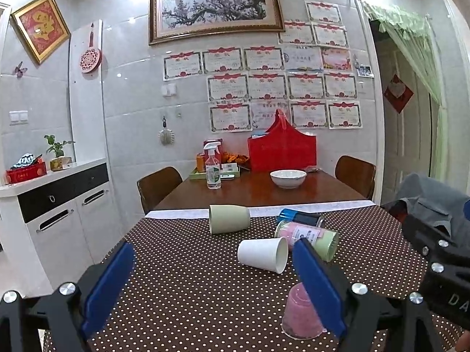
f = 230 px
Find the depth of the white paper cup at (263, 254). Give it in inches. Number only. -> 15.9
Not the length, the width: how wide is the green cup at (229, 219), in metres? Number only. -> 0.076
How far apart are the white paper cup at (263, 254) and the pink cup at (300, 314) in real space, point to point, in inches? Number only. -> 6.6
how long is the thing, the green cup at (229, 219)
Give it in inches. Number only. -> 4.4
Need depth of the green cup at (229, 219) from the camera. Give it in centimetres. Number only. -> 58.6
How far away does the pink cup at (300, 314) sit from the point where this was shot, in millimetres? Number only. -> 241
